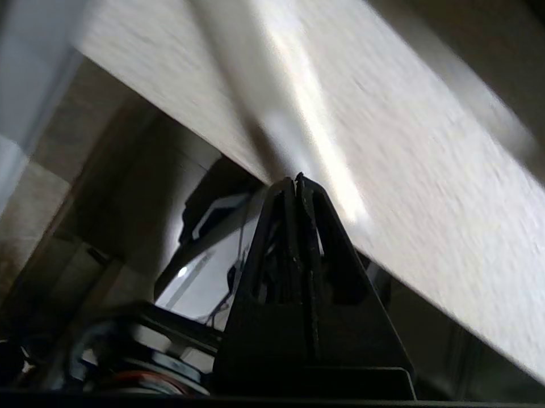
What is the distance between the camera and pixel x=263, y=101?

0.191 metres

How far is pixel x=188, y=249 from me, looking through this camera?

1.033 metres

What's the camera depth reading for pixel x=37, y=137?

0.469 metres

What distance is pixel x=386, y=190 from the camera at?

0.219 metres

